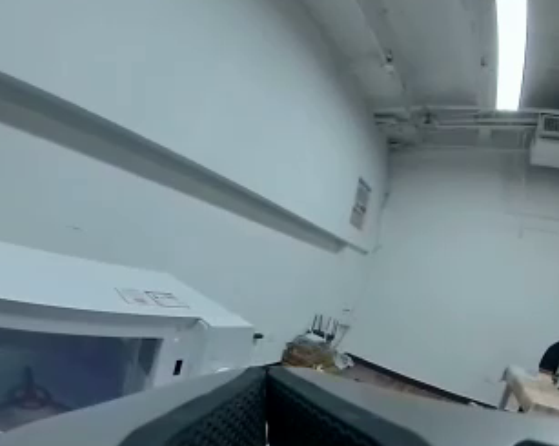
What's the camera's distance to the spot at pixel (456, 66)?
Somewhere near 2.295 metres.
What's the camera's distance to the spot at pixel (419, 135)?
Somewhere near 3.407 metres.
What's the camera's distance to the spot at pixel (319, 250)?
Somewhere near 2.812 metres.
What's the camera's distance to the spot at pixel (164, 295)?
Somewhere near 0.384 metres.
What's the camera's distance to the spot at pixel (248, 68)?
Somewhere near 1.608 metres.
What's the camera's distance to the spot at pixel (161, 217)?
Somewhere near 1.457 metres.
